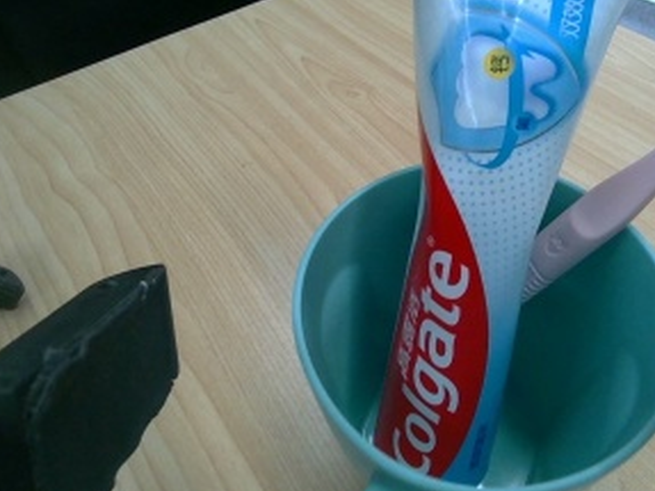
<question>Not the pixel distance, the real one: how far is the surface at (229, 364) from the teal cup seen at (587, 398) (mm)? Just the number.</question>
<answer>144</answer>
<question>From where this photo was taken, how far away is the teal cup seen at (587, 398) (mm)? Just the number.</question>
<answer>131</answer>
<question>Which one's further back, the surface at (245, 106) or the surface at (190, 391)?</question>
<answer>surface at (245, 106)</answer>
<question>How far from the camera would you say the surface at (386, 10) is (mm)? Just the number.</question>
<answer>397</answer>
<question>Which is further off, the surface at (108, 33) or the surface at (229, 364)?</question>
<answer>surface at (108, 33)</answer>
